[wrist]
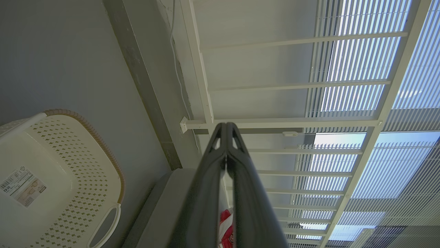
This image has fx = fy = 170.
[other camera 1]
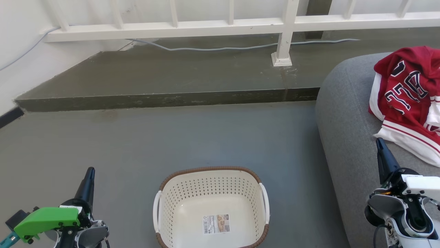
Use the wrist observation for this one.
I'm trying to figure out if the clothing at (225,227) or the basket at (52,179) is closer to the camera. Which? The basket.
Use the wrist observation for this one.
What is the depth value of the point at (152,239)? 53.2 centimetres.
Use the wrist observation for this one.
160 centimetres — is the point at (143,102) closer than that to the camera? Yes.
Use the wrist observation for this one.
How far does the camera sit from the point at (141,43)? 63.5 centimetres.
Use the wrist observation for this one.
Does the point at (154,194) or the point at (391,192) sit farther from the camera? The point at (391,192).
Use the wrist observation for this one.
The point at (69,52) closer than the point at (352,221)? Yes.
